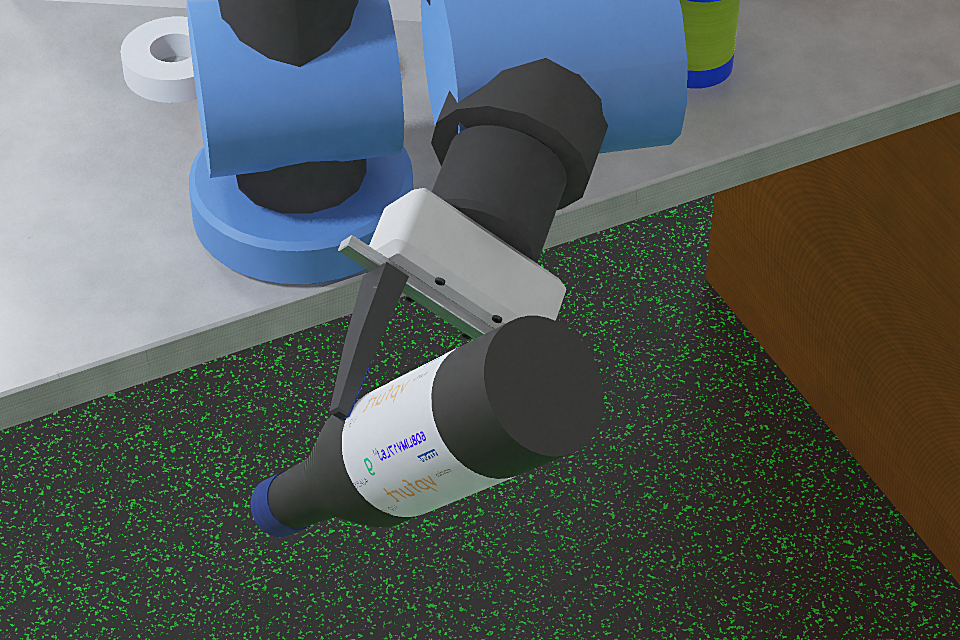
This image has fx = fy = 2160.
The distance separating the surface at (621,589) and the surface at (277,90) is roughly 1.21 meters.
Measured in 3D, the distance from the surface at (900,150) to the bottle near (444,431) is 1.38 meters.
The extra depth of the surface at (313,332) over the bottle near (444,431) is 1.73 meters.
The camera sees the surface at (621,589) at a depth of 2.34 meters.
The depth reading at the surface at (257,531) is 2.40 meters.
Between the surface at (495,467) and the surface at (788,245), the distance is 1.61 meters.
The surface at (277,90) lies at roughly 1.24 meters from the camera.
